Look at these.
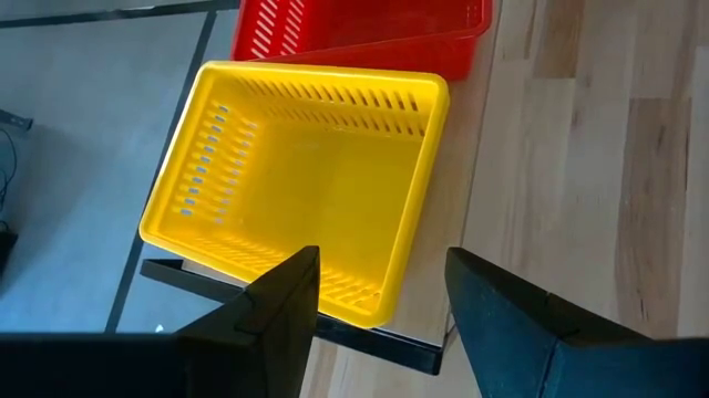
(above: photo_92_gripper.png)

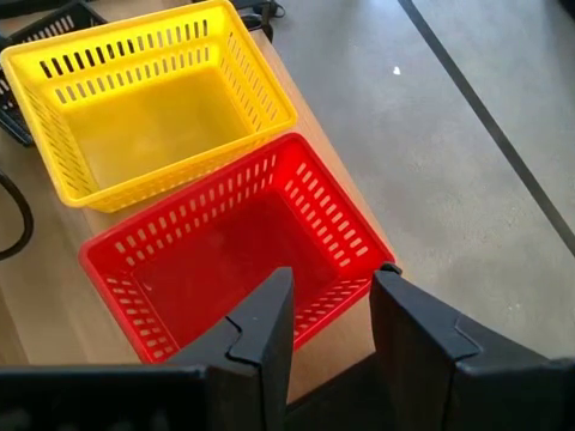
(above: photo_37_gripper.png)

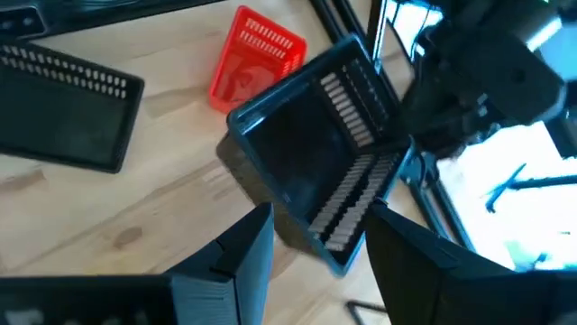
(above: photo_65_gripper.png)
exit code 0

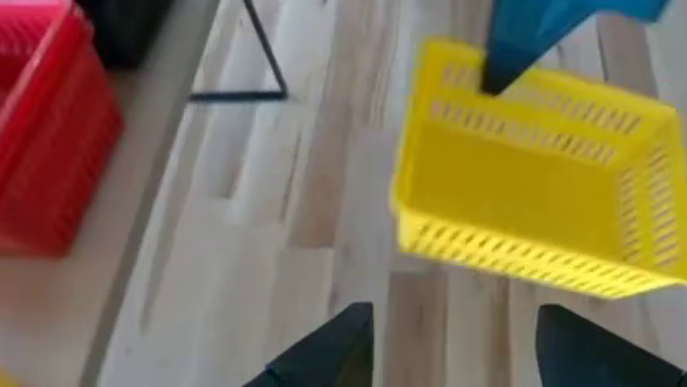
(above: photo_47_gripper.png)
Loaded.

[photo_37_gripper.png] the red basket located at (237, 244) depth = 0.29 meters
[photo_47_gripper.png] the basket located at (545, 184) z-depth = 0.29 meters
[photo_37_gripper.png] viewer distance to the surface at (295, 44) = 1.60 meters
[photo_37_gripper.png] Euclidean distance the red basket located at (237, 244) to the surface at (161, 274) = 0.06 meters
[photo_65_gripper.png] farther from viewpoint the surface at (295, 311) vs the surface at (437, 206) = the surface at (437, 206)
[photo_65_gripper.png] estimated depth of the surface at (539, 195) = 2.31 meters
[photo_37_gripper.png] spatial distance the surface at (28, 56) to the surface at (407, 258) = 1.32 meters
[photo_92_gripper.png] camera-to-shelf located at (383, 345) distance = 0.17 meters
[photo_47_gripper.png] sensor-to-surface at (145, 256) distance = 0.45 meters
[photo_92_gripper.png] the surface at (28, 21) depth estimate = 2.52 meters
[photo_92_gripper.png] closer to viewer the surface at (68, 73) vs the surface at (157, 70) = the surface at (157, 70)
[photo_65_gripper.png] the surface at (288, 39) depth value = 0.45 meters
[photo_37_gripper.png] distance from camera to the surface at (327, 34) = 1.67 meters
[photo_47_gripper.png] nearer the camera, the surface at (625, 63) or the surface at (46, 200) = the surface at (46, 200)
